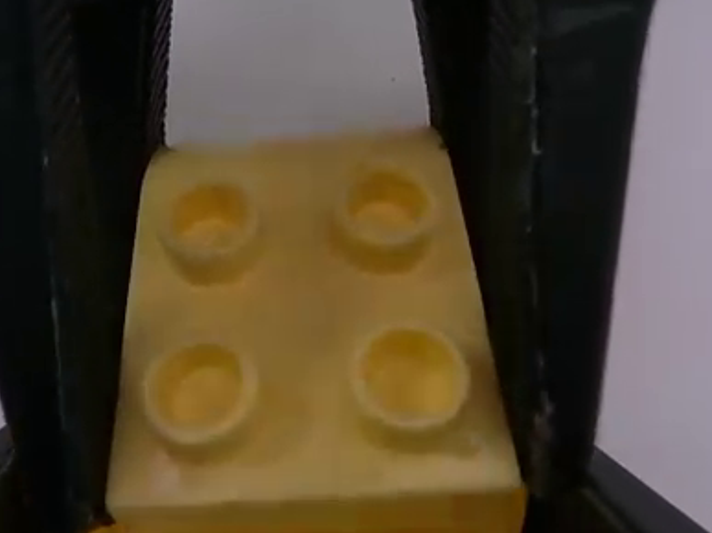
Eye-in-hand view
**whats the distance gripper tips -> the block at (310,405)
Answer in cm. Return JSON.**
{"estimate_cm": 3.7}

